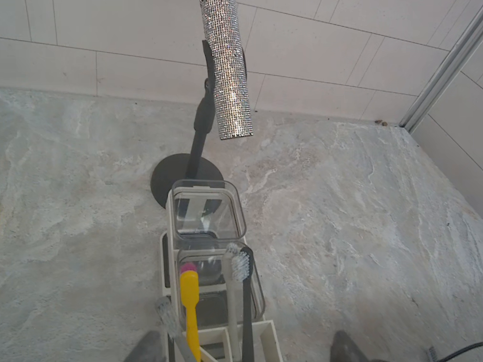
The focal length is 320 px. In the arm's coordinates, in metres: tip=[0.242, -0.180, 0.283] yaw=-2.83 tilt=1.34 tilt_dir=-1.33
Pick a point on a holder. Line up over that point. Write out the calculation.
Holder: pixel (277, 347)
Going straight down, the gripper lands: below the picture
Gap right in the picture ≈ 0.075 m
Gap up in the picture ≈ 0.064 m
Picture right, in the arm's axes = (cos(yaw), sin(yaw)) = (cos(-2.83), sin(-2.83)) = (-0.952, -0.307)
Picture up, in the arm's axes = (-sin(yaw), cos(yaw)) = (0.307, -0.952)
Move = gap right · picture right + gap up · picture up = 0.075 · (-0.952, -0.307) + 0.064 · (0.307, -0.952) = (-0.052, -0.084) m
New position = tip + move = (0.242, -0.180) + (-0.052, -0.084) = (0.190, -0.264) m
Distance to move = √((-0.052)² + (-0.084)²) = 0.099 m
Lined up already (within 0.02 m)? 0.099 ≥ 0.02, so no
